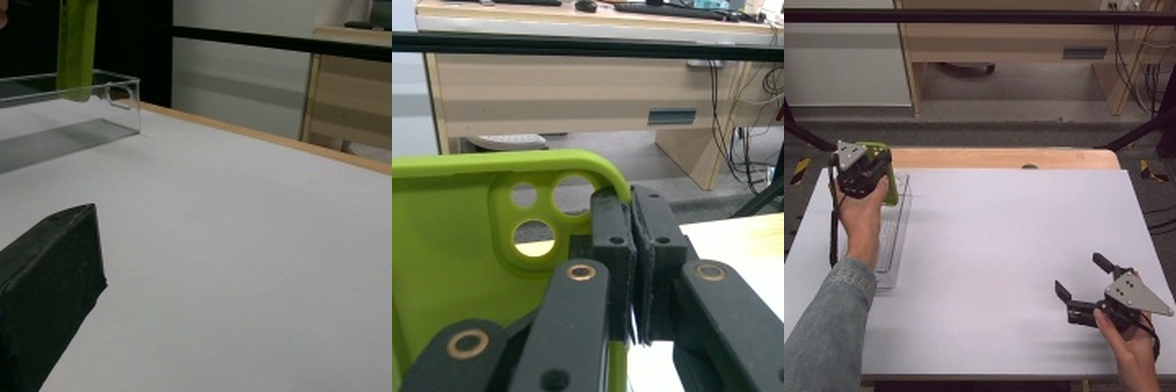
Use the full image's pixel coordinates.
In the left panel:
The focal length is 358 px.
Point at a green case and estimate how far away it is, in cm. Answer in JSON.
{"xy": [78, 43], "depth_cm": 41.6}
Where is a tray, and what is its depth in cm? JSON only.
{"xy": [10, 138], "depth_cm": 36.3}
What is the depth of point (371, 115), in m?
1.433
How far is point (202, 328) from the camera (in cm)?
20.5
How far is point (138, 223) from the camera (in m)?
0.297
